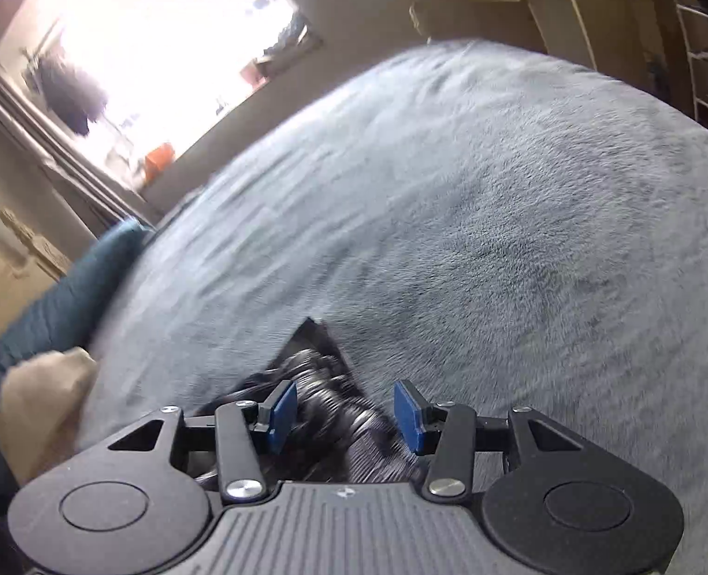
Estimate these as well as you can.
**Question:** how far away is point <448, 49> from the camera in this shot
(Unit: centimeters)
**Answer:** Depth: 68.8 centimeters.

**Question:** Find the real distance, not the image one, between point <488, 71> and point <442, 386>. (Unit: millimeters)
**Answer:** About 535 millimeters, straight-line.

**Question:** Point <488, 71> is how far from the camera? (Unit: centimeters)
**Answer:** 46.9 centimeters or so.

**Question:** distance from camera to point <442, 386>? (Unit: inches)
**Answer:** The depth is 7.9 inches.

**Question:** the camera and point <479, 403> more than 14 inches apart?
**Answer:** no

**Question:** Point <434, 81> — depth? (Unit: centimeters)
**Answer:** Point <434, 81> sits about 55.2 centimeters away.

